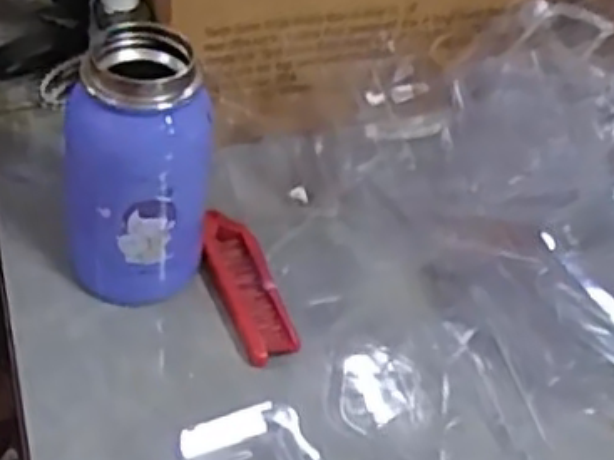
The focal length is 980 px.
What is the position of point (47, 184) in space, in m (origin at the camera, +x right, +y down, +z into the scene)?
(-0.163, -0.029, 0.604)

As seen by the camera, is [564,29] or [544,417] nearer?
[544,417]

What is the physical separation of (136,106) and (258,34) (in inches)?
6.89

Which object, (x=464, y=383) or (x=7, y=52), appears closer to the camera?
(x=464, y=383)

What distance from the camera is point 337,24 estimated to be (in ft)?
2.05

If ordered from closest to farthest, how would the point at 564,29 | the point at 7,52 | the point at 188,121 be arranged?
the point at 188,121, the point at 564,29, the point at 7,52

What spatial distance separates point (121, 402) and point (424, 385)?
0.513ft

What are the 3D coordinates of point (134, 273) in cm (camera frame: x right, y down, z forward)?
(-9.1, 2.3, 51.1)

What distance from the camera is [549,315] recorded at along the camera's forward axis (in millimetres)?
532

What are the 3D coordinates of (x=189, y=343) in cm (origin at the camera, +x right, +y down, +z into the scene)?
(-6.3, 6.2, 52.4)

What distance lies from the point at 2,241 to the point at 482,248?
0.929 feet

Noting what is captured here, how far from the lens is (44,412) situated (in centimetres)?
47.6

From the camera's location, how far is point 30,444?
1.520ft

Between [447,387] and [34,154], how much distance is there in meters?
0.31

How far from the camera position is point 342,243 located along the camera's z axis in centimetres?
58.3

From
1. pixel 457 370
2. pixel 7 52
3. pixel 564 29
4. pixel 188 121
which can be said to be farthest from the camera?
pixel 7 52

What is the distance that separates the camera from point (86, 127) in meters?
0.47

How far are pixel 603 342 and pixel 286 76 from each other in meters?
0.25

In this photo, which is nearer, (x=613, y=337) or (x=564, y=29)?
(x=613, y=337)

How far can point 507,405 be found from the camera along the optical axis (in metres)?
0.51

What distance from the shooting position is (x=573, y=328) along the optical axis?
0.53 m

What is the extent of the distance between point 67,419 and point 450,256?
24.6cm

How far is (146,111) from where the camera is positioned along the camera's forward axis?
45.2cm
